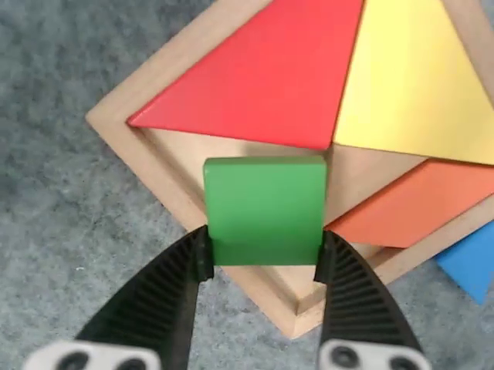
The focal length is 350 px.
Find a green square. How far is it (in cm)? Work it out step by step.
Pixel: (265, 207)
Endpoints: (206, 212), (324, 210)
Apparent size = √((324 - 206)² + (212 - 210)²) = 118 px
True size ≈ 3.8 cm
Distance = focal length × true size / apparent size = 350 × 3.8 / 118 = 11.3 cm
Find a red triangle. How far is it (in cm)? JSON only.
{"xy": [262, 73], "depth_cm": 11.4}
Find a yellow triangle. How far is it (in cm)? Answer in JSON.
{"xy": [408, 84], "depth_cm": 11.5}
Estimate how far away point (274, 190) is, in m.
0.109
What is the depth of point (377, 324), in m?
0.082
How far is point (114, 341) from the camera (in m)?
0.078
